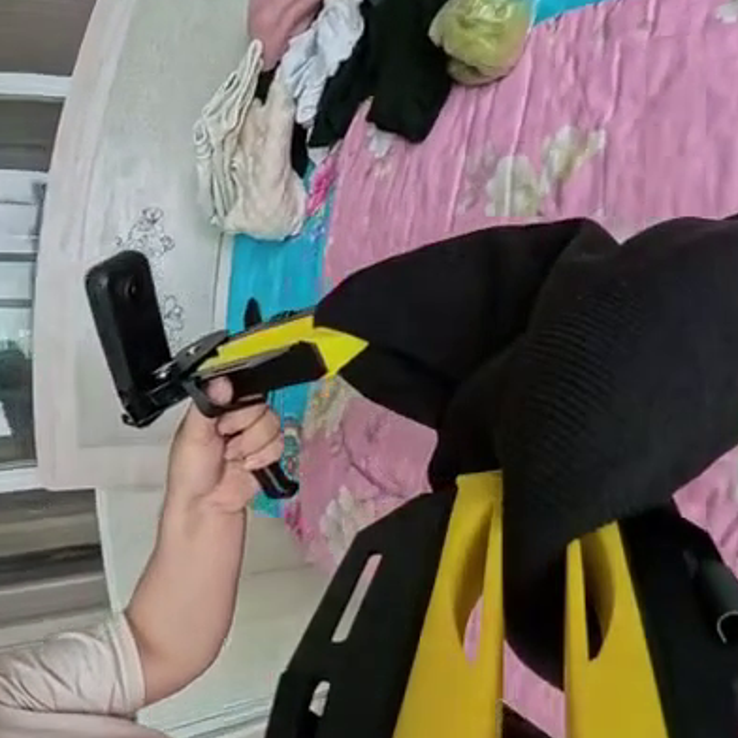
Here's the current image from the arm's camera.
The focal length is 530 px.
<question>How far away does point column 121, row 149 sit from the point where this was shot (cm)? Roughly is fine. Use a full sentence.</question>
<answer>Point column 121, row 149 is at a depth of 113 cm.</answer>
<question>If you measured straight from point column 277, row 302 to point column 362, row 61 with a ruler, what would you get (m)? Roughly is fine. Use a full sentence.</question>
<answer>Point column 277, row 302 and point column 362, row 61 sit about 0.48 m from each other.</answer>
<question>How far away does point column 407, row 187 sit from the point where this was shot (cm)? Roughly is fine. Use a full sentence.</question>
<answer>Point column 407, row 187 lies at roughly 71 cm from the camera.</answer>
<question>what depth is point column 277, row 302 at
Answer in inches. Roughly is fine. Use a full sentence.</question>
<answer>The distance between the lens and point column 277, row 302 is 43 in.</answer>
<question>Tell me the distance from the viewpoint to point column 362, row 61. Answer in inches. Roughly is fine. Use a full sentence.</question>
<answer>Point column 362, row 61 has a depth from the camera of 32 in.</answer>
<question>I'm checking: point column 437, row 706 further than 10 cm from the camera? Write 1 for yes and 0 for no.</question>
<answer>0</answer>
